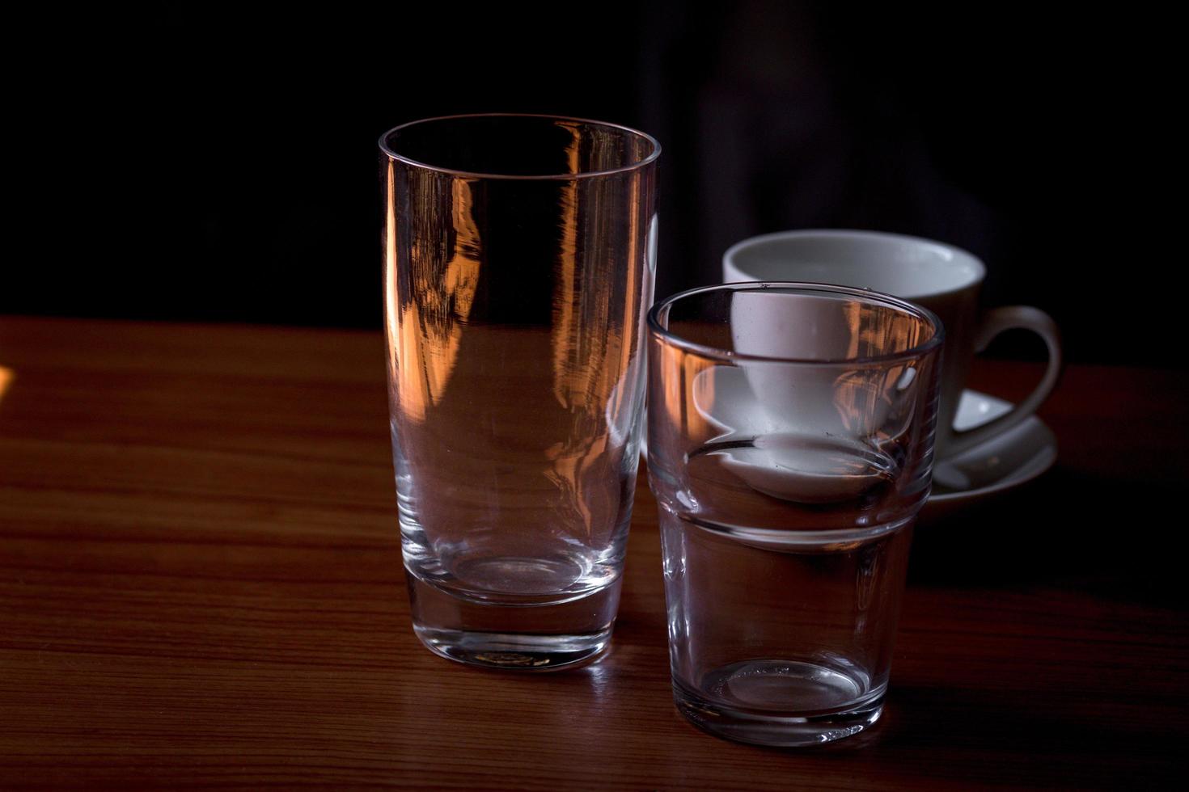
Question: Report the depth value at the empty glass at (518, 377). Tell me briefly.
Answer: Depth: 18.3 inches.

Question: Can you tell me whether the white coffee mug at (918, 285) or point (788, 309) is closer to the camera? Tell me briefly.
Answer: Going with point (788, 309).

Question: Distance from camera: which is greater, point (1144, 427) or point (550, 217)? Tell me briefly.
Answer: Probably point (1144, 427).

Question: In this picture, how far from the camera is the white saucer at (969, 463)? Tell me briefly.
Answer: Approximately 24.9 inches.

